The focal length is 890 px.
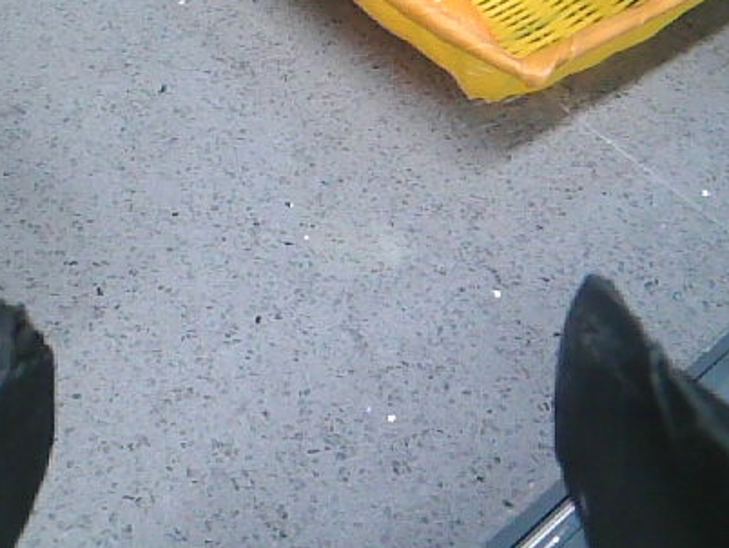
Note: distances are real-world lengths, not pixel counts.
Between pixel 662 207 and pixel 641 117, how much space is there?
5.8 centimetres

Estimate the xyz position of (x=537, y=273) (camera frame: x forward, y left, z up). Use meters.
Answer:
(0.367, -0.070, 0.001)

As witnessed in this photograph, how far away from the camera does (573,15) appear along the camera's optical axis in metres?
0.464

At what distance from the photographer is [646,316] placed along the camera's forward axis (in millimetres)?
360

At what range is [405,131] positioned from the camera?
408mm

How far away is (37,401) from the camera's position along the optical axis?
0.325 feet

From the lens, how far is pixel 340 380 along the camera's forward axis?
0.328m

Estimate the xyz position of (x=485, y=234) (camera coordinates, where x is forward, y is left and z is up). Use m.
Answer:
(0.376, -0.051, 0.017)

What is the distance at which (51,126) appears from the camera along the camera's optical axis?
15.27 inches

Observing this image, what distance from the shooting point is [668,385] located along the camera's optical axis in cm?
9.0

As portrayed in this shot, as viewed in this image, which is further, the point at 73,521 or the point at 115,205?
the point at 115,205

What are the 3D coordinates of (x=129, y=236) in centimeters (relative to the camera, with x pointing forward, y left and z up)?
(35.7, 9.5, 1.5)

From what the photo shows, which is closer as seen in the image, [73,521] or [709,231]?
[73,521]

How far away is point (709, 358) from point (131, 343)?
0.220m

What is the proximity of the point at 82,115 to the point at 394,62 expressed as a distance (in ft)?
0.501

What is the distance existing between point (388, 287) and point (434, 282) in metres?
0.019

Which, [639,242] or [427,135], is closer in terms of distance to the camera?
[639,242]

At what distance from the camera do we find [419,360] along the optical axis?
0.337 meters

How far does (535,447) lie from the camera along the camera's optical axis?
321 mm

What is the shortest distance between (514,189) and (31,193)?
206 millimetres

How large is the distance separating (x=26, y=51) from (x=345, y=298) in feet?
0.671

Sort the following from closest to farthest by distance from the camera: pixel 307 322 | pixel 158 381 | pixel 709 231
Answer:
pixel 158 381 → pixel 307 322 → pixel 709 231

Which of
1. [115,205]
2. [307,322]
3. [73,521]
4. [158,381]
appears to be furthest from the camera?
[115,205]
